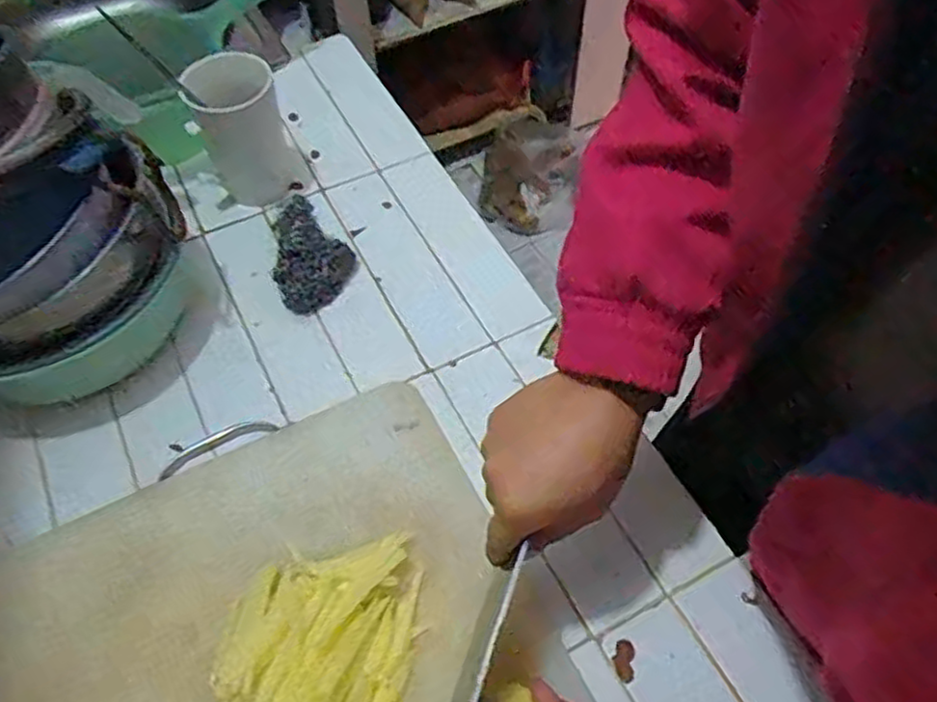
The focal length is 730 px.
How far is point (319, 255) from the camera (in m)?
0.644
